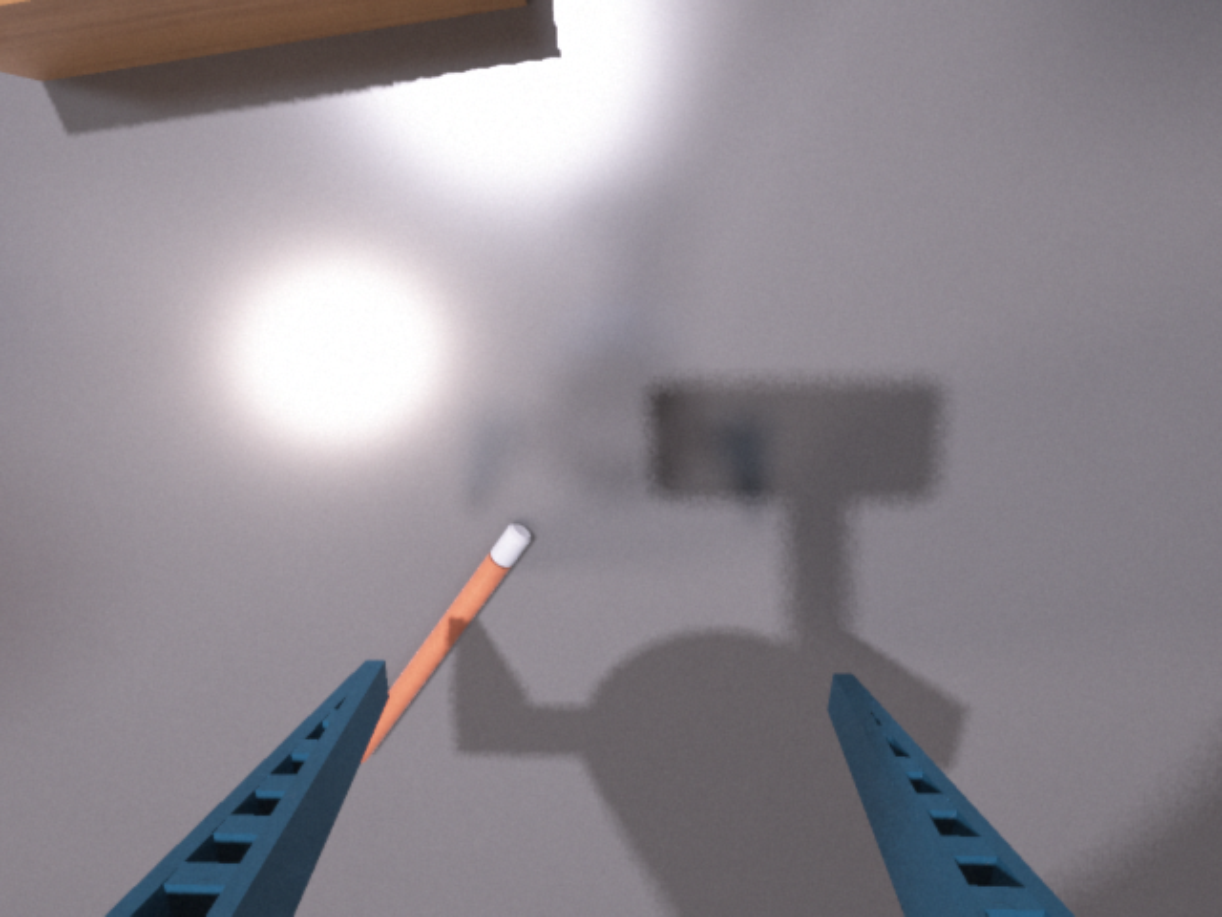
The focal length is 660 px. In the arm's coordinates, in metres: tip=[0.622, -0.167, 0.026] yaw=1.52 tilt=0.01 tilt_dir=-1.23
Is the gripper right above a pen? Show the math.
Pen: pixel (451, 627)
Going straight down, the gripper lands at: (612, 574)
Error right in the picture ≈ -0.045 m
Error up in the picture ≈ -0.014 m
Picture right, in the arm's axes = (cos(yaw), sin(yaw)) = (cos(1.52), sin(1.52)) = (0.051, 0.999)
Picture up, in the arm's axes = (-sin(yaw), cos(yaw)) = (-0.999, 0.051)
Move = error right · picture right + error up · picture up = -0.045 · (0.051, 0.999) + (-0.014) · (-0.999, 0.051) = (0.012, -0.046) m
Target = tip + move = (0.622, -0.167) + (0.012, -0.046) = (0.634, -0.213) m
Distance to move = √(0.012² + (-0.046)²) = 0.048 m
Lined up (within 0.02 m)? 0.048 ≥ 0.02, so no
